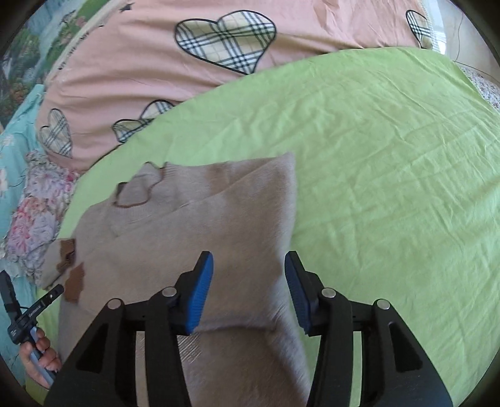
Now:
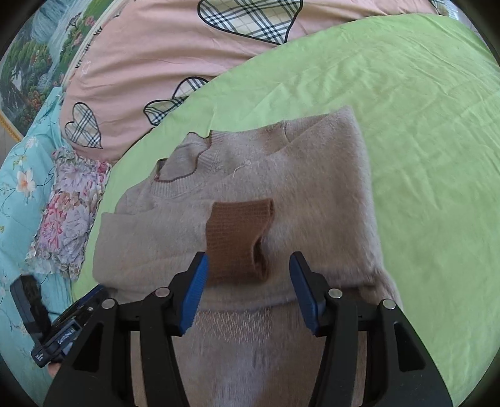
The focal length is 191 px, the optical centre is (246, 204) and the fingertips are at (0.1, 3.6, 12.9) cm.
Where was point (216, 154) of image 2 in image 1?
[166, 189]
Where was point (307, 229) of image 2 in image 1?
[230, 272]
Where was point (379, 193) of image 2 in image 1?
[301, 245]
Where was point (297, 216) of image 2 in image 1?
[224, 259]
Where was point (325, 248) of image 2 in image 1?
[240, 292]
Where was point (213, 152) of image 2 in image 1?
[163, 186]
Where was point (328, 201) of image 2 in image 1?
[251, 248]
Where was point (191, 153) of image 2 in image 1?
[146, 184]
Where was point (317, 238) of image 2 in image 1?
[236, 282]
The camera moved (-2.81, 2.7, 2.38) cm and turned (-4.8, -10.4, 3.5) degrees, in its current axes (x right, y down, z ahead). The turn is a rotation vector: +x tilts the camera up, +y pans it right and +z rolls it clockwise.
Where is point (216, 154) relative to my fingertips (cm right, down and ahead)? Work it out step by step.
Match in image 1: (166, 189)
Lens distortion: small
Without the rotation = (166, 189) rotated by (4.8, 10.4, -3.5) degrees = (203, 178)
Disparity in y = 178 - 154 = 24 px
Pixels from centre = 178 - 204 = -26 px
Depth = (focal length * move down - pixels from centre * move ahead) / disparity = (191 * 2.7 - (-26) * 2.38) / 24 = (515.7 - (-61.88)) / 24 = 577.58 / 24 = 24.1 cm
Right of the camera = (x - centre x) * depth / focal length = (216 - 246) * 24.1 / 191 = -3.8 cm
Down from the camera = (y - centre y) * depth / focal length = (154 - 204) * 24.1 / 191 = -6.3 cm
Offset = (right, down, depth) - fingertips = (-3.8, -6.3, 24.1) - (0.1, 3.6, 12.9) = (-3.9, -9.9, 11.2) cm
If I closed now, would that point be between the fingertips? no
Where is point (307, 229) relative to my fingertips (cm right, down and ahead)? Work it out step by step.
Match in image 1: (230, 272)
Lens distortion: too large to triangulate
Depth by eye: about 13.3 cm
Right of the camera: about 4.4 cm
Down from the camera: about 1.9 cm
Offset = (right, down, depth) - fingertips = (4.4, 1.9, 13.3) - (0.1, 3.6, 12.9) = (4.3, -1.7, 0.4) cm
If I closed now, would that point be between the fingertips? maybe
